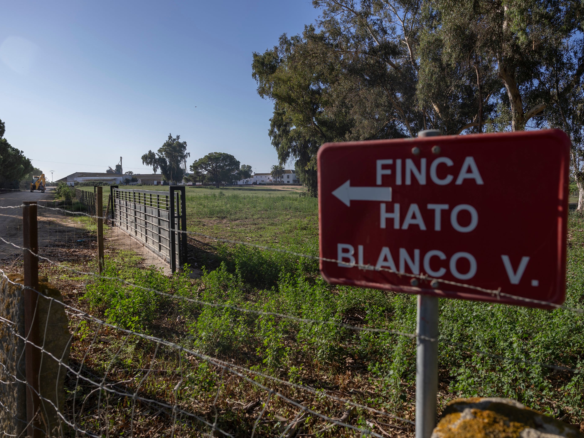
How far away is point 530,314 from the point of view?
4.26m

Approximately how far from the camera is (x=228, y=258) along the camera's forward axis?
8.56 meters

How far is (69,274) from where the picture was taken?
7369 millimetres

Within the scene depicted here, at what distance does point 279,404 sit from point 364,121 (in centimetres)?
2322

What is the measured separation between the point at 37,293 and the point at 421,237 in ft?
7.74

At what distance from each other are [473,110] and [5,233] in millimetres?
24535

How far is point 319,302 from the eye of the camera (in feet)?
15.2

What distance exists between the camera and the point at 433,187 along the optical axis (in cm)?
112

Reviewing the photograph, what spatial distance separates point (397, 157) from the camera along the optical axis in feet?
3.87

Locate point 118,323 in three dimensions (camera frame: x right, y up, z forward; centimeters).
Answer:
(-197, -119, 419)

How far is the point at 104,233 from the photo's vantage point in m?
14.7

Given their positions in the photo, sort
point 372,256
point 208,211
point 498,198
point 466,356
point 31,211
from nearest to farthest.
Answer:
point 498,198 < point 372,256 < point 31,211 < point 466,356 < point 208,211

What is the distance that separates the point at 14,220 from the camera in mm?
17317

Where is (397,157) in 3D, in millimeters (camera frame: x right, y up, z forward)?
(349, 201, 1179)

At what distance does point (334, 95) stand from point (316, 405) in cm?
2384

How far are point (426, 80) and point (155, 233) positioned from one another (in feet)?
55.4

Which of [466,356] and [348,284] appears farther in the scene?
[466,356]

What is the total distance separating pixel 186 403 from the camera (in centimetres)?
303

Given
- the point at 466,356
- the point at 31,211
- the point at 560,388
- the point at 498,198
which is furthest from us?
the point at 466,356

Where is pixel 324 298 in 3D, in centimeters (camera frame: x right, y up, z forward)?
(46, -110, 501)

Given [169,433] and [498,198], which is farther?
[169,433]

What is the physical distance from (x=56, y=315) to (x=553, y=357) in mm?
4200
